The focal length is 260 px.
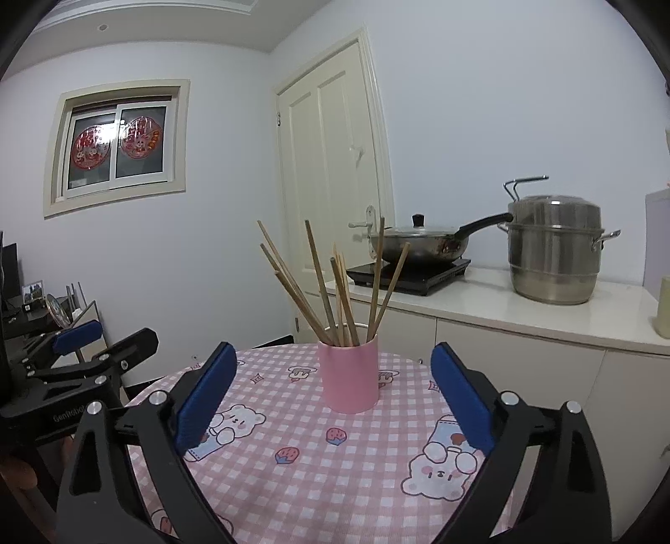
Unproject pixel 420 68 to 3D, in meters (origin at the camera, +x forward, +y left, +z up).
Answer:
(0.816, -0.380, 0.890)

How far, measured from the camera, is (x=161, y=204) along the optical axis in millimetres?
1301

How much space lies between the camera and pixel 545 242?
41.3cm

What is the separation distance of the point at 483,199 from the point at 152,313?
1821mm

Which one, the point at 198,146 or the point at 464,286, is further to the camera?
the point at 198,146

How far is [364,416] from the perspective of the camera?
1.020ft

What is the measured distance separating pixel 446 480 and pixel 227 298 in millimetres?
1685

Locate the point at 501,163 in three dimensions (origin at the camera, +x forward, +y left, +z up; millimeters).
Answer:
(713, -592, 387)

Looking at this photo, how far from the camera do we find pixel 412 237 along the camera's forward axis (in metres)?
0.647

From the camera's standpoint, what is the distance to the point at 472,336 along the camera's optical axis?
1.471 feet

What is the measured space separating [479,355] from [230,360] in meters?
0.491

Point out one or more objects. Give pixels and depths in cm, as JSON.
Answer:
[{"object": "cup", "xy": [350, 377], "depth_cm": 30.6}]

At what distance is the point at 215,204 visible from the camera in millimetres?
1530

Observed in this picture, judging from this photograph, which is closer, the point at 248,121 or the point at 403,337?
the point at 403,337

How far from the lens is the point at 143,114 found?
114.3cm

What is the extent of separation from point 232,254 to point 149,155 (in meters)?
0.921

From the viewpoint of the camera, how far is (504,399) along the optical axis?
67 millimetres

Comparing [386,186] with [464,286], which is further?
[386,186]
